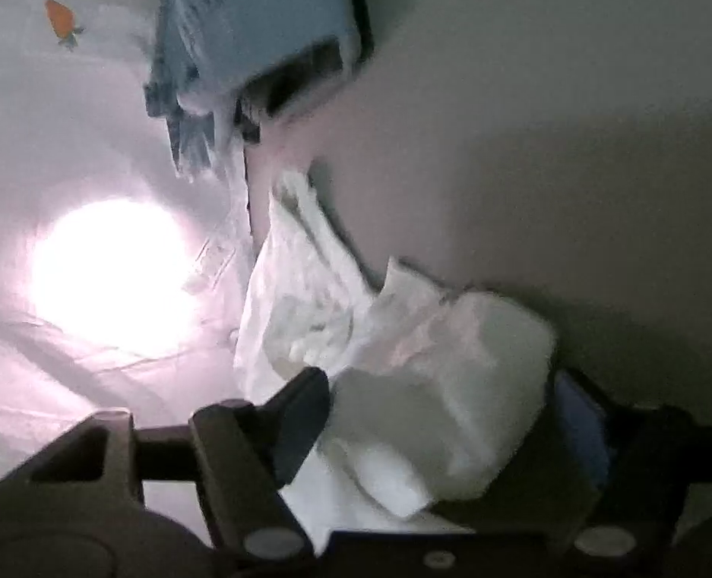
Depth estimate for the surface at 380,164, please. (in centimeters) 27.2 centimeters
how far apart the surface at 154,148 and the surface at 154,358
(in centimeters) 23.4 centimeters
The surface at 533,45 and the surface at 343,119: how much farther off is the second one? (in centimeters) 15.3 centimeters
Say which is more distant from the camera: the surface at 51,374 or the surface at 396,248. the surface at 51,374
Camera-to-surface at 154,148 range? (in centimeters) 59.3 centimeters
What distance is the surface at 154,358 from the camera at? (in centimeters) 61.4 centimeters
